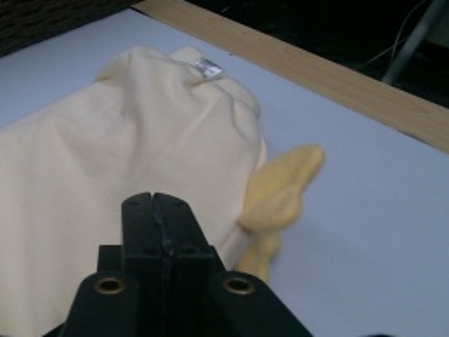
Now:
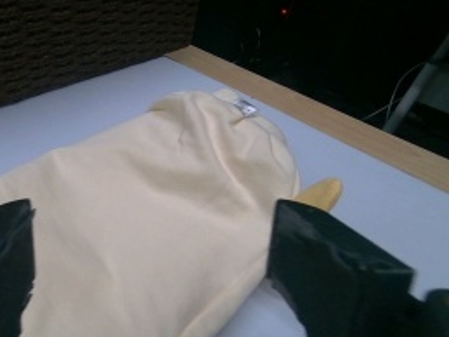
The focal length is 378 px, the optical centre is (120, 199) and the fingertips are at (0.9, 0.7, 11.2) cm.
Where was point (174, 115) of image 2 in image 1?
[120, 84]
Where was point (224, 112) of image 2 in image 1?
[180, 76]
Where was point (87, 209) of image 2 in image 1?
[7, 214]
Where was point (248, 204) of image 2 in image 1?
[199, 183]
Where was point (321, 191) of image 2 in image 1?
[298, 159]
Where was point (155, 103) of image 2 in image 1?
[102, 70]
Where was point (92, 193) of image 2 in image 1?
[16, 192]
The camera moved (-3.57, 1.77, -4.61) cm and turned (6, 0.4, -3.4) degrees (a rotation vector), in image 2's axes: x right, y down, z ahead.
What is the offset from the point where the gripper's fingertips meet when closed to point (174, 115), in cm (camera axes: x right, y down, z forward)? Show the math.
In image 1: (120, 84)
Lens distortion: small
Corrected for the turn = (120, 84) rotated by (-6, -0.4, 3.4) degrees = (123, 126)
Shift in x = 123 - 174 = -51 px
Pixels from centre = 123 - 120 = 3 px
Depth = (focal length * move right - pixels from centre * move ahead) / shift = (378 * (-3.57) - 3 * (-4.61)) / (-51) = (-1349.46 - (-13.83)) / (-51) = -1335.63 / (-51) = 26.2 cm
Right of the camera = (x - centre x) * depth / focal length = (174 - 120) * 26.2 / 378 = 3.7 cm
Down from the camera = (y - centre y) * depth / focal length = (115 - 199) * 26.2 / 378 = -5.8 cm
From the fingertips = (right, down, depth) - fingertips = (3.7, -5.8, 26.2) - (0.9, 0.7, 11.2) = (2.8, -6.5, 15.0) cm
Is that point where the fingertips would close? no
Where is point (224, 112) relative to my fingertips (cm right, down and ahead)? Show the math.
In image 1: (180, 76)
Lens distortion: small
Corrected for the turn = (180, 76) rotated by (-6, -0.4, 3.4) degrees = (182, 122)
Shift in x = 182 - 224 = -42 px
Pixels from centre = 182 - 120 = 62 px
Depth = (focal length * move right - pixels from centre * move ahead) / shift = (378 * (-3.57) - 62 * (-4.61)) / (-42) = (-1349.46 - (-285.82)) / (-42) = -1063.64 / (-42) = 25.3 cm
Right of the camera = (x - centre x) * depth / focal length = (224 - 120) * 25.3 / 378 = 7.0 cm
Down from the camera = (y - centre y) * depth / focal length = (112 - 199) * 25.3 / 378 = -5.8 cm
From the fingertips = (right, down, depth) - fingertips = (7.0, -5.8, 25.3) - (0.9, 0.7, 11.2) = (6.1, -6.5, 14.1) cm
Is that point where the fingertips would close? no
